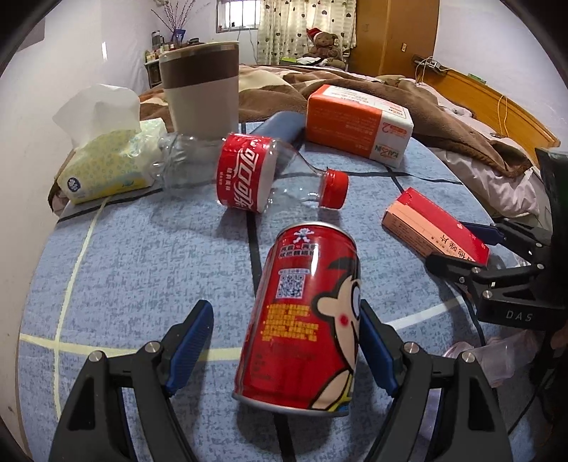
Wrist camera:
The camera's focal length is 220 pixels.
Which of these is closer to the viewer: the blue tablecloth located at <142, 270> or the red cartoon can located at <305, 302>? the red cartoon can
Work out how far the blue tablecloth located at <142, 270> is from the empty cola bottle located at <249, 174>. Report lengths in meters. 0.102 m
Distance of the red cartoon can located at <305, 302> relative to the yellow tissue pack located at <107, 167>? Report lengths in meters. 0.226 m
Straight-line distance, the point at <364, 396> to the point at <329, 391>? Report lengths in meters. 0.052 m
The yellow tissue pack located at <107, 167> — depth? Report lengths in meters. 0.159 m
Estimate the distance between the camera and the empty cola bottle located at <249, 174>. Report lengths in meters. 0.135 m
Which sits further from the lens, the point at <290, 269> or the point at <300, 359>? the point at <290, 269>
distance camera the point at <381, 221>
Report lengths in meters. 0.174 m
